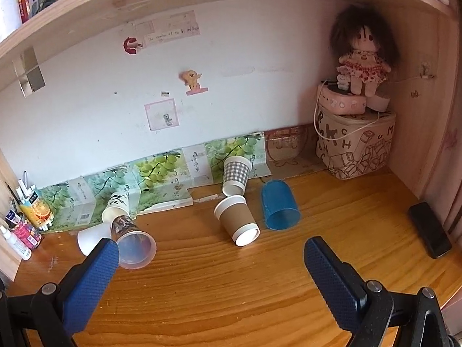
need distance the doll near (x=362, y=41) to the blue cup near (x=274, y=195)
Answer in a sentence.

The distance is about 16.1 inches.

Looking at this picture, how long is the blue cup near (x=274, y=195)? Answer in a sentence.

I'd put the blue cup near (x=274, y=195) at 4.2 inches.

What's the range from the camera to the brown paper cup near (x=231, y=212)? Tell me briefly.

Depth: 16.6 inches.

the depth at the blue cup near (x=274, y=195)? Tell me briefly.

About 17.4 inches from the camera.

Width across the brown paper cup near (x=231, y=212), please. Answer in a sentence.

My estimate is 2.3 inches.

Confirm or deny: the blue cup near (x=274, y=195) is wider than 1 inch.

Yes.

